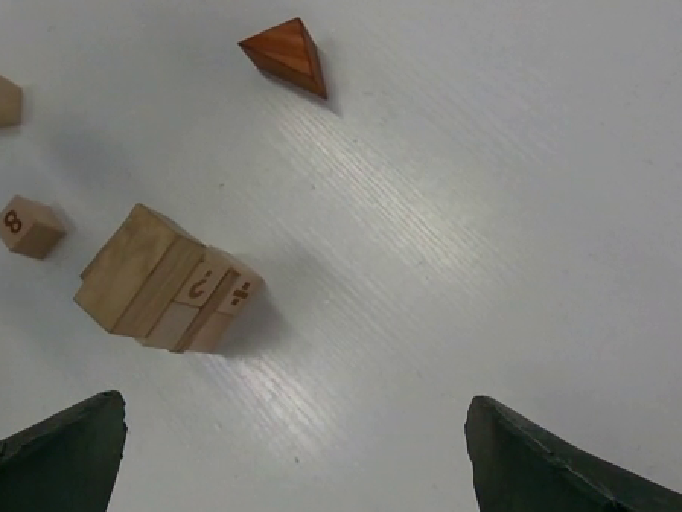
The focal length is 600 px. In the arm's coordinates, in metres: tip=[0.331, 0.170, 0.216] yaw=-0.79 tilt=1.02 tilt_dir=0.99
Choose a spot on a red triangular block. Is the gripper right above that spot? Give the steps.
Red triangular block: at (280, 51)
Spot straight below the gripper: (424, 403)
Gap right in the picture ≈ -0.077 m
Gap up in the picture ≈ 0.210 m
Picture right, in the arm's axes = (cos(yaw), sin(yaw)) = (cos(-0.79), sin(-0.79)) = (0.704, -0.710)
Picture up, in the arm's axes = (-sin(yaw), cos(yaw)) = (0.710, 0.704)
Move = gap right × picture right + gap up × picture up = -0.077 × (0.704, -0.710) + 0.210 × (0.710, 0.704) = (0.095, 0.203) m
Target = tip + move = (0.331, 0.170) + (0.095, 0.203) = (0.426, 0.373) m
Distance to move = √(0.095² + 0.203²) = 0.224 m
Lined up (within 0.02 m)? 0.224 ≥ 0.02, so no
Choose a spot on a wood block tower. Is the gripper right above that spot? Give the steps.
Wood block tower: at (162, 290)
Spot straight below the gripper: (424, 403)
Gap right in the picture ≈ -0.117 m
Gap up in the picture ≈ 0.057 m
Picture right, in the arm's axes = (cos(yaw), sin(yaw)) = (cos(-0.79), sin(-0.79)) = (0.704, -0.710)
Picture up, in the arm's axes = (-sin(yaw), cos(yaw)) = (0.710, 0.704)
Move = gap right × picture right + gap up × picture up = -0.117 × (0.704, -0.710) + 0.057 × (0.710, 0.704) = (-0.042, 0.123) m
Target = tip + move = (0.331, 0.170) + (-0.042, 0.123) = (0.289, 0.293) m
Distance to move = √((-0.042)² + 0.123²) = 0.130 m
Lined up (within 0.02 m)? 0.130 ≥ 0.02, so no
